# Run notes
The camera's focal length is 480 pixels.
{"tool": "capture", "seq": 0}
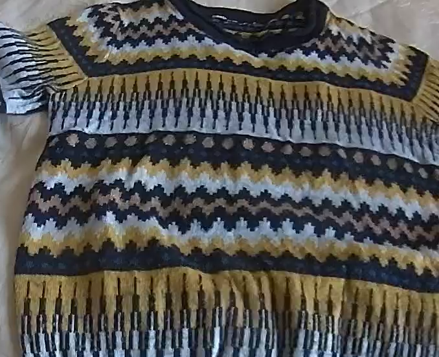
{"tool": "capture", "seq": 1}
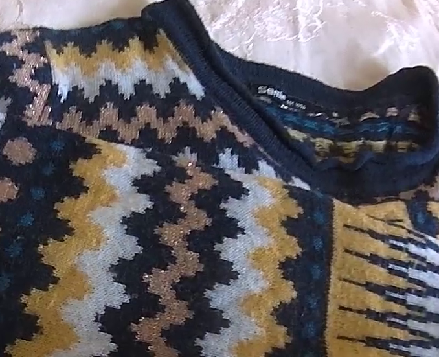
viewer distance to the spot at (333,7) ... 32.8 cm
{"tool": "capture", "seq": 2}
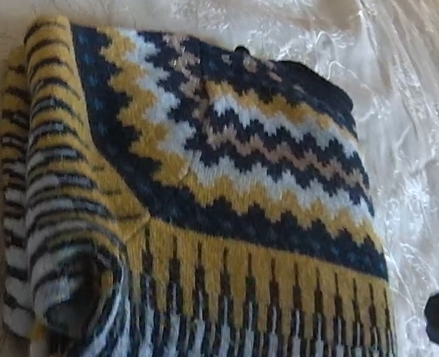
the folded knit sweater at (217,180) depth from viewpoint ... 22.3 cm
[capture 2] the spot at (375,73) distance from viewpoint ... 49.6 cm
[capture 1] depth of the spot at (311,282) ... 18.7 cm
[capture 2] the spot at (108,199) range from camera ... 18.5 cm
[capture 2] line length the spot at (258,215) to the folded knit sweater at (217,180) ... 2.5 cm
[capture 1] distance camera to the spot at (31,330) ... 14.3 cm
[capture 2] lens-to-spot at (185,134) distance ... 23.0 cm
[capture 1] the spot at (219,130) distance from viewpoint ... 21.7 cm
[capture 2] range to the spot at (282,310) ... 20.4 cm
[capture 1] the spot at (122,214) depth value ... 17.5 cm
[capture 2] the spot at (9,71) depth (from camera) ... 22.1 cm
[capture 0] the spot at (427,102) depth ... 49.7 cm
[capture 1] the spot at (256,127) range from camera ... 23.1 cm
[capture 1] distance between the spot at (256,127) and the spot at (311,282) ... 8.0 cm
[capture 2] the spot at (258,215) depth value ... 22.4 cm
